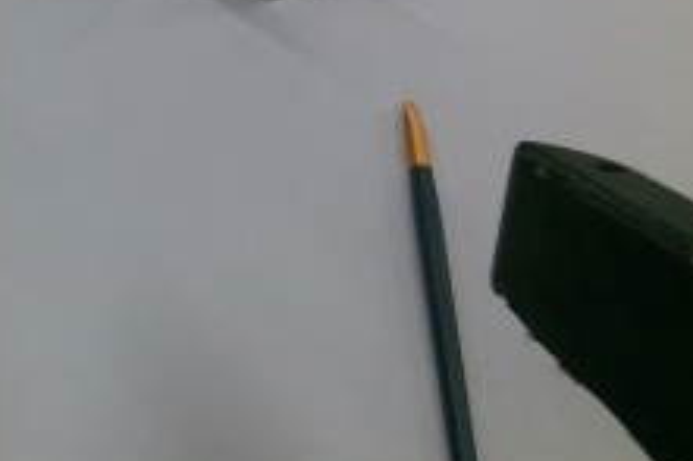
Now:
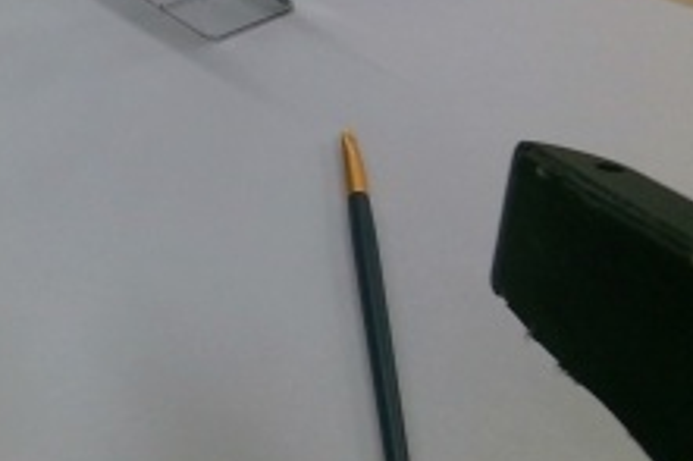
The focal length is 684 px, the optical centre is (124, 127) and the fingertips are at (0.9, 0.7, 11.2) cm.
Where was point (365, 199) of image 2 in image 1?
[428, 173]
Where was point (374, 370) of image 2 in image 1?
[438, 357]
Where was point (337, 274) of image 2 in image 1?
[397, 252]
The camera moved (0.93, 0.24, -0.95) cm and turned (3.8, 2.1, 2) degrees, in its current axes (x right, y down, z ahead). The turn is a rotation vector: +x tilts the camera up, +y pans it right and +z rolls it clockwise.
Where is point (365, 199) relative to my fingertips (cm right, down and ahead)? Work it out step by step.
Match in image 1: (428, 173)
Lens distortion: small
Corrected for the turn = (428, 173) rotated by (-3.8, -2.1, -2) degrees = (402, 208)
Shift in x = 402 - 365 = 37 px
Pixels from centre = 402 - 124 = 278 px
Depth = (focal length * move right - pixels from centre * move ahead) / shift = (684 * 0.93 - 278 * (-0.95)) / 37 = (636.12 - (-264.1)) / 37 = 900.22 / 37 = 24.3 cm
Right of the camera = (x - centre x) * depth / focal length = (365 - 124) * 24.3 / 684 = 8.6 cm
Down from the camera = (y - centre y) * depth / focal length = (199 - 127) * 24.3 / 684 = 2.6 cm
From the fingertips = (right, down, depth) - fingertips = (8.6, 2.6, 24.3) - (0.9, 0.7, 11.2) = (7.7, 1.9, 13.1) cm
Between the fingers? no
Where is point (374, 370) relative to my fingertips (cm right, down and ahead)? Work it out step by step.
Match in image 1: (438, 357)
Lens distortion: small
Corrected for the turn = (438, 357) rotated by (-3.8, -2.1, -2) degrees = (424, 394)
Shift in x = 424 - 374 = 50 px
Pixels from centre = 424 - 124 = 300 px
Depth = (focal length * move right - pixels from centre * move ahead) / shift = (684 * 0.93 - 300 * (-0.95)) / 50 = (636.12 - (-285)) / 50 = 921.12 / 50 = 18.4 cm
Right of the camera = (x - centre x) * depth / focal length = (374 - 124) * 18.4 / 684 = 6.7 cm
Down from the camera = (y - centre y) * depth / focal length = (370 - 127) * 18.4 / 684 = 6.5 cm
From the fingertips = (right, down, depth) - fingertips = (6.7, 6.5, 18.4) - (0.9, 0.7, 11.2) = (5.8, 5.8, 7.2) cm
Between the fingers? no
